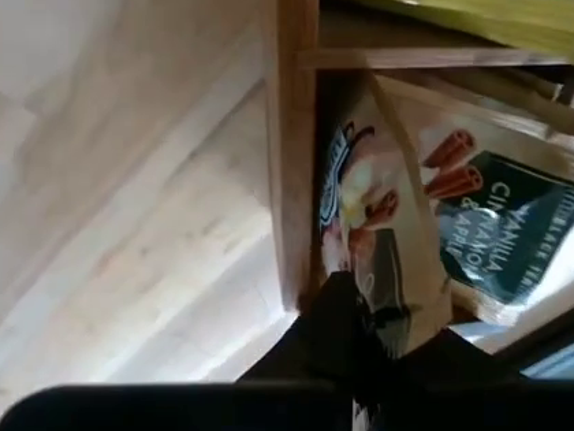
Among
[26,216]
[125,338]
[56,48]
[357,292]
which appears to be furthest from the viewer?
[125,338]

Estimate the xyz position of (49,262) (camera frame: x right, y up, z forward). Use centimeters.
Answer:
(-9.5, -1.9, 18.3)

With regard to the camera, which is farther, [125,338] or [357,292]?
[125,338]

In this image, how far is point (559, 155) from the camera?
9.4 centimetres

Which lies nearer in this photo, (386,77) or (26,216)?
(386,77)

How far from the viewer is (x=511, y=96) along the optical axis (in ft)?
0.317

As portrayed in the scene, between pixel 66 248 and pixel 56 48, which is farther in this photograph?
pixel 66 248

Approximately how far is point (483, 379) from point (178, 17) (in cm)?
11.8

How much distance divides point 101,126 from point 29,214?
0.048 m

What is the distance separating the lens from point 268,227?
185 mm

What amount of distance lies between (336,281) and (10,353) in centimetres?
19.5

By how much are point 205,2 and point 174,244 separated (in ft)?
0.316

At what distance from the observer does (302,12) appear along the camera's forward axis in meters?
0.087

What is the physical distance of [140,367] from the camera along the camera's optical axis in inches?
9.57

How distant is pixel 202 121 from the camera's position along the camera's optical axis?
0.148m

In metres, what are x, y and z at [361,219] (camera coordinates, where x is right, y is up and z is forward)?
(0.015, -0.001, 0.090)

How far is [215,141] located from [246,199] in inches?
1.11

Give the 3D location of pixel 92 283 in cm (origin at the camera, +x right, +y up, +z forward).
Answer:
(-8.3, -2.9, 19.4)

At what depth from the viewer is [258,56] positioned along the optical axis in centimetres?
13.6

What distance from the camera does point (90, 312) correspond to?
0.207 m

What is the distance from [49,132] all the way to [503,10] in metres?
0.133

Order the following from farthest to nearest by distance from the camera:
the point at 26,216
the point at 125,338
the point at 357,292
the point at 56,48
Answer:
the point at 125,338
the point at 26,216
the point at 56,48
the point at 357,292

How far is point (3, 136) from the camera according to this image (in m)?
0.144
